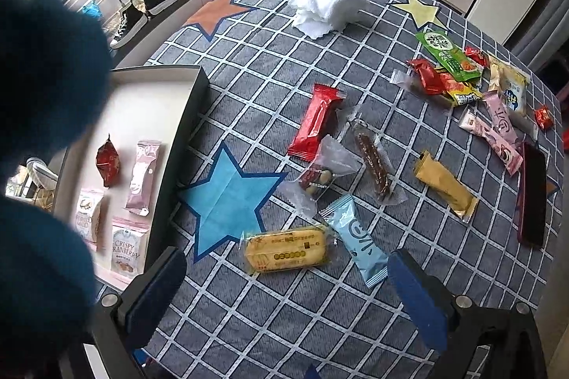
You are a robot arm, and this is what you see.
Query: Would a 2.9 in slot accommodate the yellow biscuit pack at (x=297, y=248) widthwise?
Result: Yes.
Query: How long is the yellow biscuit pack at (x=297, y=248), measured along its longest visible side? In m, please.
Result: Approximately 0.078 m.
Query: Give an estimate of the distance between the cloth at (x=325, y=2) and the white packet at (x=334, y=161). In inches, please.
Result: 8.8 in or so.
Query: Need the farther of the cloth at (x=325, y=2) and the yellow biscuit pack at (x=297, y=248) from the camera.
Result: It would be the cloth.
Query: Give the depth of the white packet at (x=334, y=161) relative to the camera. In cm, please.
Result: I'd estimate 22.8 cm.
